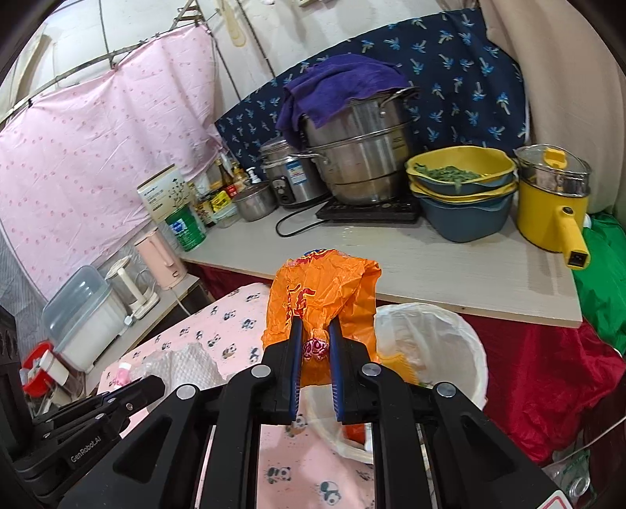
**Question:** Quick check: how far is the point at (376,195) from the white-lined trash bin at (467,350)?
**Answer:** Roughly 0.403 metres

**Question:** what is distance of the point at (484,100) to the camera
**Answer:** Roughly 0.440 metres

**Question:** Which is nearer to the camera, would you say: the crumpled orange plastic bag at (314,290) or the point at (388,147)?
**Answer:** The crumpled orange plastic bag at (314,290)

**Question:** Could you check which is nearer to the camera, the white-lined trash bin at (467,350) or the point at (267,223)?
**Answer:** The white-lined trash bin at (467,350)

**Question:** Depth reading at the point at (492,277)?
**Answer:** Roughly 0.320 metres

**Question:** The point at (241,129) is how far from the camera?
**Answer:** Roughly 1.122 metres

